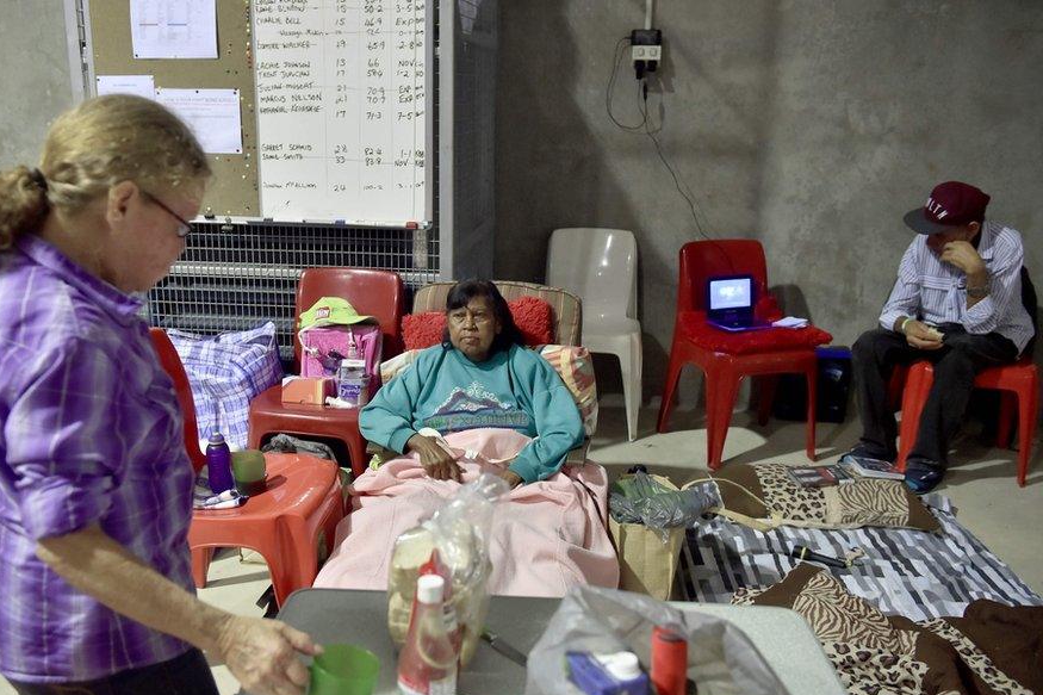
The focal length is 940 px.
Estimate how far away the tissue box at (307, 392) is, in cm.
341.0
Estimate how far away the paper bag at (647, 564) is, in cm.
279.1
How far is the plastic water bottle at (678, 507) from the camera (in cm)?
285.5
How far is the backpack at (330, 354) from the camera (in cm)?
358.8
